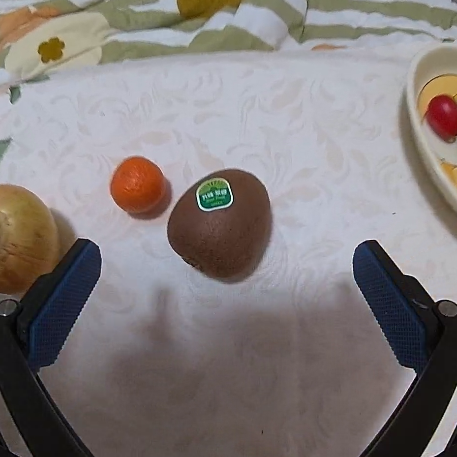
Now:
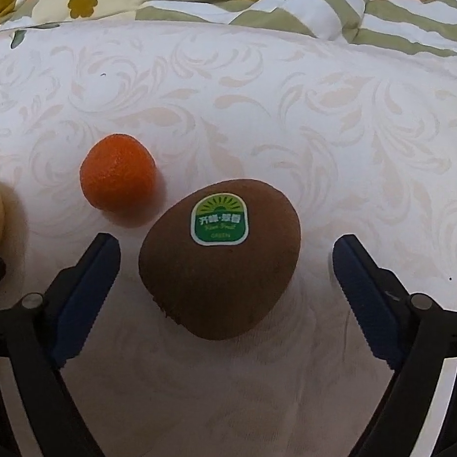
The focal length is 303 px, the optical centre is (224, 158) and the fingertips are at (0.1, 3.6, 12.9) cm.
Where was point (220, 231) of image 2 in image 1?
[216, 201]
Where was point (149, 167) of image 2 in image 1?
[159, 175]
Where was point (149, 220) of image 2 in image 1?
[165, 210]
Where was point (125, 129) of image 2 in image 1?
[133, 152]
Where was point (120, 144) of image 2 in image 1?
[136, 162]
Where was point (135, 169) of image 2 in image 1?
[151, 177]
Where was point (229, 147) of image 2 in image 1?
[210, 151]
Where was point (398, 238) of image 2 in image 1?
[345, 191]
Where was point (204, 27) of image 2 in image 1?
[172, 62]
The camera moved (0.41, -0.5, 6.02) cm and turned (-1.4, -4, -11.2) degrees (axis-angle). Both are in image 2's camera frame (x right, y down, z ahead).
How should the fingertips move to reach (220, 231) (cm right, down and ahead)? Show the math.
In image 1: (216, 201)
Lens distortion: small
Corrected for the turn = (216, 201) rotated by (1.4, 4, 11.2) degrees = (230, 193)
Shift in y = 193 - 231 = -38 px
Pixels from centre = 193 - 158 = 35 px
Depth = (focal length · move down - pixels from centre · move ahead) / shift = (303 · (-0.5) - 35 · 6.02) / (-38) = (-151.5 - 210.7) / (-38) = -362.2 / (-38) = 9.5 cm
Right of the camera = (x - centre x) · depth / focal length = (220 - 224) · 9.5 / 303 = -0.1 cm
Down from the camera = (y - centre y) · depth / focal length = (231 - 158) · 9.5 / 303 = 2.3 cm
Offset = (right, down, depth) - fingertips = (-0.1, 2.3, 9.5) - (0.1, 3.6, 12.9) = (-0.2, -1.3, -3.4) cm
Between the fingers? no
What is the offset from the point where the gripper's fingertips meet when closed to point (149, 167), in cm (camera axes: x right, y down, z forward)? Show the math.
In image 1: (159, 175)
Lens distortion: small
Corrected for the turn = (159, 175) rotated by (1.4, 4, 11.2) degrees = (179, 157)
Shift in x = 179 - 149 = 30 px
Pixels from centre = 179 - 224 = -45 px
Depth = (focal length · move right - pixels from centre · move ahead) / shift = (303 · 0.41 - (-45) · 6.02) / 30 = (124.23 - (-270.9)) / 30 = 395.13 / 30 = 13.2 cm
Right of the camera = (x - centre x) · depth / focal length = (149 - 224) · 13.2 / 303 = -3.3 cm
Down from the camera = (y - centre y) · depth / focal length = (167 - 158) · 13.2 / 303 = 0.4 cm
Offset = (right, down, depth) - fingertips = (-3.3, 0.4, 13.2) - (0.1, 3.6, 12.9) = (-3.4, -3.2, 0.3) cm
Between the fingers? no
